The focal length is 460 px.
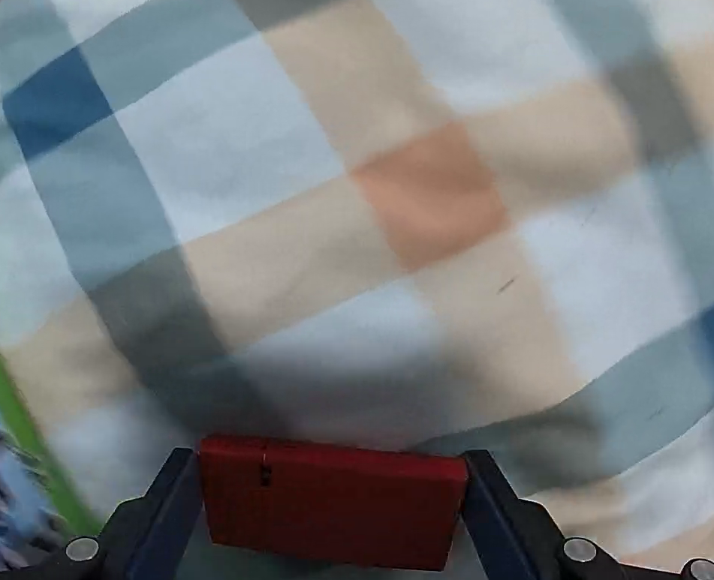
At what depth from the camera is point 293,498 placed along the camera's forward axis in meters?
0.101

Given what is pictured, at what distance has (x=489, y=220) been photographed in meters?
0.108

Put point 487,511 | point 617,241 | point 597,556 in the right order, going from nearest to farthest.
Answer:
1. point 597,556
2. point 487,511
3. point 617,241

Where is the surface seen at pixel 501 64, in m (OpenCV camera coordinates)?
(0.037, -0.058, 0.105)

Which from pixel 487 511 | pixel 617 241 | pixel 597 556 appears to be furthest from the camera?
pixel 617 241

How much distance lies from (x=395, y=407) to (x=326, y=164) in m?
0.061

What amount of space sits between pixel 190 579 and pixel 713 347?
7.00 inches

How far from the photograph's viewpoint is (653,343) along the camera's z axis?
0.110 m

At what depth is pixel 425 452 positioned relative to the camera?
0.113 m

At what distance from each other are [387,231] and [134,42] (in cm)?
8.7

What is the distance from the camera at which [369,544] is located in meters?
0.102

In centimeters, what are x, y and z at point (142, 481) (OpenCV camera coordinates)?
(-6.1, 5.4, 11.3)

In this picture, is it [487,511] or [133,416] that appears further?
[133,416]

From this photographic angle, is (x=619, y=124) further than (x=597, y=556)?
Yes

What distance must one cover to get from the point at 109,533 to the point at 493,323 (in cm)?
9.7

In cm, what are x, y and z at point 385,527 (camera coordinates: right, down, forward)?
(0.8, 5.7, 10.1)

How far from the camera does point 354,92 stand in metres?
0.106

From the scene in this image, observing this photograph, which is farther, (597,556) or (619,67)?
(619,67)

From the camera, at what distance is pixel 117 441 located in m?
0.112

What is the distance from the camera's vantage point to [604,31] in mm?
103

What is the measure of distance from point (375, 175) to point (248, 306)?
4.3 cm

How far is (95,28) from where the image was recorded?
10.3 centimetres

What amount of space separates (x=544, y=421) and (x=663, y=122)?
0.301ft
